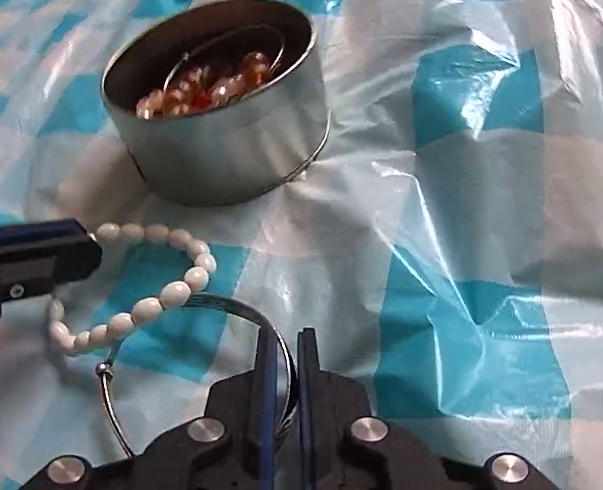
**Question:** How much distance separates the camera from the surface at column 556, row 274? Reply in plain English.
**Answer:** From the lens, the surface at column 556, row 274 is about 128 millimetres away.

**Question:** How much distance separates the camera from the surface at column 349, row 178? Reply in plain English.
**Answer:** From the lens, the surface at column 349, row 178 is about 172 millimetres away.

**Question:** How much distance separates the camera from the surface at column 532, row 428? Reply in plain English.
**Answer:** From the lens, the surface at column 532, row 428 is about 85 millimetres away.

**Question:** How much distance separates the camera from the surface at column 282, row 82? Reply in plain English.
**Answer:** From the lens, the surface at column 282, row 82 is about 156 millimetres away.

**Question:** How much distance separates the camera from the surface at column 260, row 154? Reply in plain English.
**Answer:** From the lens, the surface at column 260, row 154 is about 172 millimetres away.

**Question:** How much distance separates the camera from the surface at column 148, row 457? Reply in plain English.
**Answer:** From the lens, the surface at column 148, row 457 is about 70 millimetres away.

